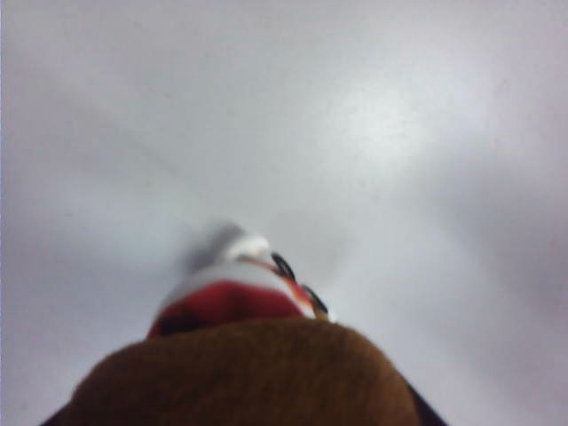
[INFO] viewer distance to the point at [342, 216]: 15.4 centimeters
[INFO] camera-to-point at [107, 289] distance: 14.9 centimeters
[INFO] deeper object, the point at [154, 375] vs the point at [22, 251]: the point at [22, 251]
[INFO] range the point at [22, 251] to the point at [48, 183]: 2.7 centimeters
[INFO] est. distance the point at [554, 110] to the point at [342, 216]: 9.2 centimeters
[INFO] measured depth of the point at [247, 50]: 14.0 centimeters
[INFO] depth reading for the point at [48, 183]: 14.0 centimeters
